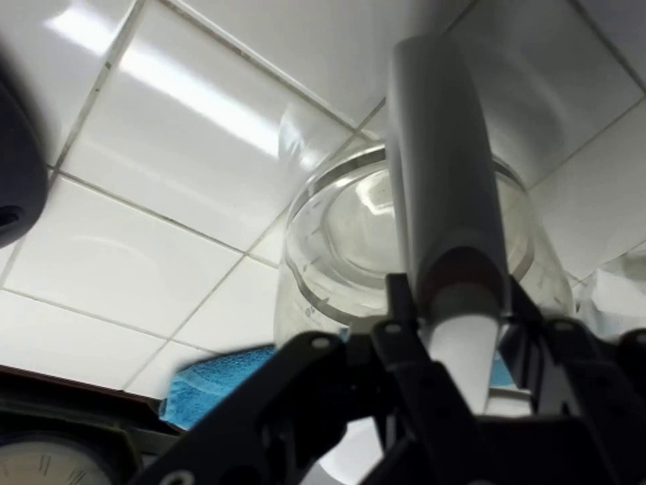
what is distance of the pale handle seen at (440, 148) to the camera
Report lengths in centimeters. Return JSON.
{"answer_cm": 15.9}
what is distance of the spot at pixel (266, 158) to the camera
Report lengths in centimeters. Return JSON.
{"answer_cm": 26.6}
what is distance of the spot at pixel (378, 126) to the camera
Report lengths in centimeters. Return JSON.
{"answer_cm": 25.4}
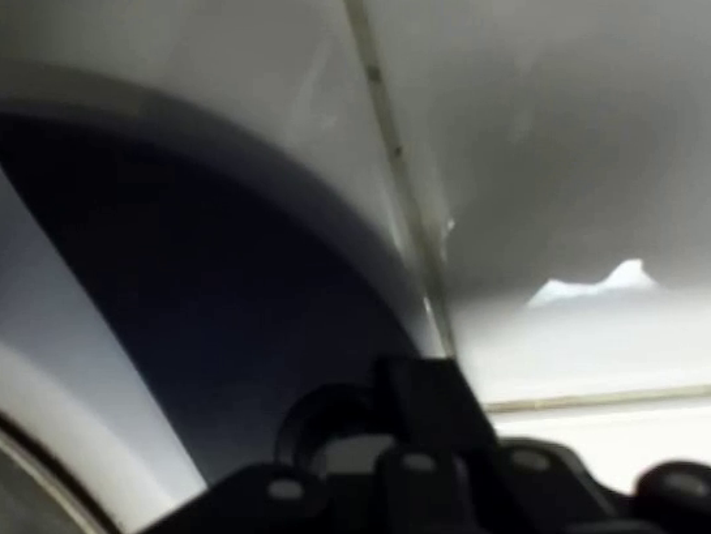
what is distance of the spot at pixel (170, 115) to the camera
Report lengths in centimeters. Return JSON.
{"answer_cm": 18.7}
what is distance of the spot at pixel (394, 136) to the camera
Report lengths in centimeters. Return JSON.
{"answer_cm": 17.7}
what is distance of the spot at pixel (408, 432) to the camera
Report lengths in centimeters. Return JSON.
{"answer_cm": 14.0}
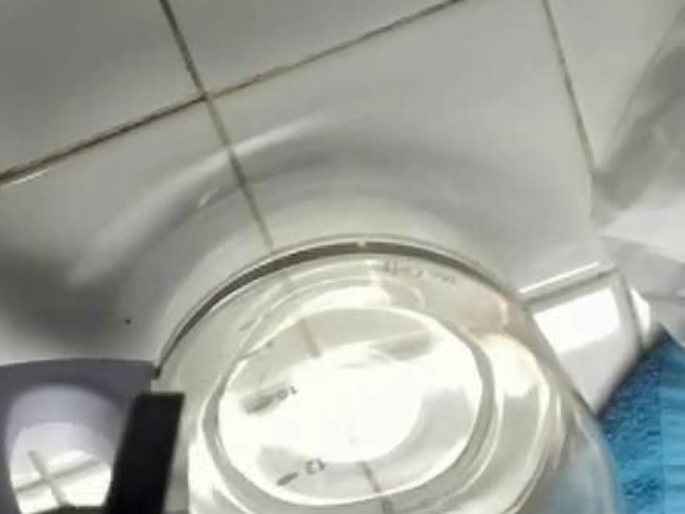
what is distance of the spot at pixel (247, 64) to the camera
Report lengths in centimeters. Return JSON.
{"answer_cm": 36.1}
what is distance of the spot at pixel (452, 145) to the camera
Report lengths in centimeters. Return JSON.
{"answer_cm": 38.0}
what is distance of the spot at pixel (14, 305) to the camera
Report lengths in centimeters. Return JSON.
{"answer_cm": 38.5}
